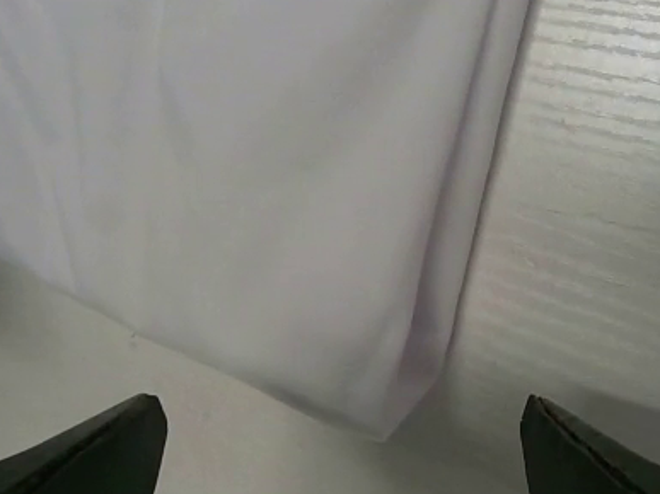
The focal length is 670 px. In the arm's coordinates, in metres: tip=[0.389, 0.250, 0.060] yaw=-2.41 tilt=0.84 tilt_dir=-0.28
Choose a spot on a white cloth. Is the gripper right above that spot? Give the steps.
White cloth: pixel (224, 125)
Spot straight below the gripper: (431, 369)
Error right in the picture ≈ -0.071 m
Error up in the picture ≈ 0.069 m
Picture right, in the arm's axes = (cos(yaw), sin(yaw)) = (cos(-2.41), sin(-2.41)) = (-0.744, -0.668)
Picture up, in the arm's axes = (-sin(yaw), cos(yaw)) = (0.668, -0.744)
Move = error right · picture right + error up · picture up = -0.071 · (-0.744, -0.668) + 0.069 · (0.668, -0.744) = (0.099, -0.004) m
New position = tip + move = (0.389, 0.250) + (0.099, -0.004) = (0.488, 0.246) m
Distance to move = √(0.099² + (-0.004)²) = 0.099 m
Lined up (within 0.02 m)? 0.099 ≥ 0.02, so no
